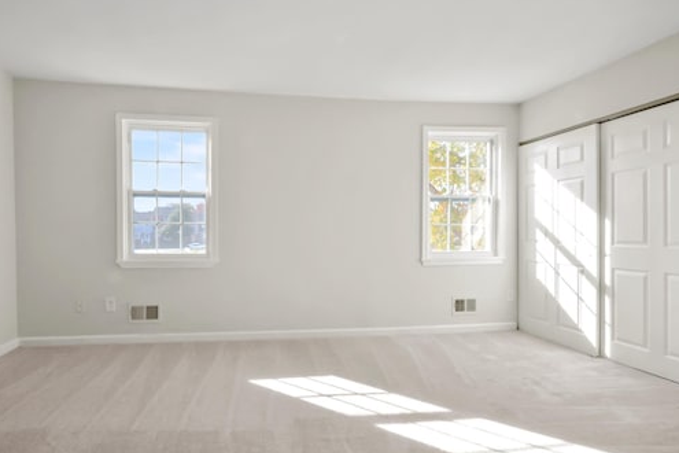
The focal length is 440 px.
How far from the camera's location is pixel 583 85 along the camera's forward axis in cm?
449

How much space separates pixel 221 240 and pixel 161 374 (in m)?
1.57

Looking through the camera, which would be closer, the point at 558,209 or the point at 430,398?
the point at 430,398

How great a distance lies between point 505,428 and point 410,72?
120 inches

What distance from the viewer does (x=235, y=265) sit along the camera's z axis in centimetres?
471

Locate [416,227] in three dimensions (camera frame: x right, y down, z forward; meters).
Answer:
(0.87, 0.00, 5.20)

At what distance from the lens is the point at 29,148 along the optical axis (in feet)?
13.7

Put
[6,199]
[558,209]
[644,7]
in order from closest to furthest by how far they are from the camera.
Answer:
1. [644,7]
2. [6,199]
3. [558,209]

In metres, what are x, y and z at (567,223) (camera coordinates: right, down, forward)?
(2.30, -0.04, 4.70)

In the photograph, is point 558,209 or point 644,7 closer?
point 644,7

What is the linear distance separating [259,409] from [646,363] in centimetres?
327

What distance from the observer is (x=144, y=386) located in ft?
10.7

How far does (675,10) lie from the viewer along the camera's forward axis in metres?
3.20

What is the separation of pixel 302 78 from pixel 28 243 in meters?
3.24

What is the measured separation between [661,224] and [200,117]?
170 inches

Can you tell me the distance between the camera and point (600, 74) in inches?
170

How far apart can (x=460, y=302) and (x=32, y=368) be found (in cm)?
441

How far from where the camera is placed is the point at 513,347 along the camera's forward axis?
4656 mm

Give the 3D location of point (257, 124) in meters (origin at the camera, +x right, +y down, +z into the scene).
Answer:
(-0.92, -1.13, 4.76)

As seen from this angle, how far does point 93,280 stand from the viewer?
14.3 ft

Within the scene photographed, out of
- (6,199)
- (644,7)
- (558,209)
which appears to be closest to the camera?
(644,7)

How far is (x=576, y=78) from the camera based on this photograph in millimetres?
4569

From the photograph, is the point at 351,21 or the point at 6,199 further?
the point at 6,199
